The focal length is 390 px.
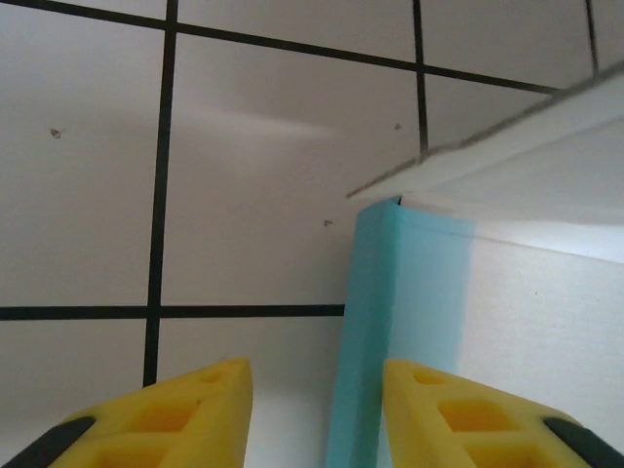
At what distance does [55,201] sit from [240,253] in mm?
60

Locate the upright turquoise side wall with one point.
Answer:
[366, 323]

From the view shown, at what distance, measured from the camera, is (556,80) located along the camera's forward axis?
0.600 feet

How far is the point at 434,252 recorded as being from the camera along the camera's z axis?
141 mm

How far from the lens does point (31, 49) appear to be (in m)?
0.124

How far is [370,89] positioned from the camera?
6.09 inches

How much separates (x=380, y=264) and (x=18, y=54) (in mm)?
132

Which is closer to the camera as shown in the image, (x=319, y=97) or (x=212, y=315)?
(x=212, y=315)

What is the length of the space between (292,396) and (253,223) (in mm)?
60

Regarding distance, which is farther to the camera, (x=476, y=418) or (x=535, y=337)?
(x=535, y=337)

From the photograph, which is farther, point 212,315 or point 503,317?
point 503,317

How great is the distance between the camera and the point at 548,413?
6.5 cm

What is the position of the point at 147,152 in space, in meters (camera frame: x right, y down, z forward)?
(-0.054, -0.028, 0.129)

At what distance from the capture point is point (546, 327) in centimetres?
15.9

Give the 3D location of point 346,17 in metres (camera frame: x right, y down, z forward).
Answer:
(0.015, -0.090, 0.157)

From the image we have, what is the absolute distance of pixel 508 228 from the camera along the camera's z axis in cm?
15.4

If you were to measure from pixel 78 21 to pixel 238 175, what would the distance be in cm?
7.4

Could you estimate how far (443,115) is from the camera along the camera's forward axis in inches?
6.39
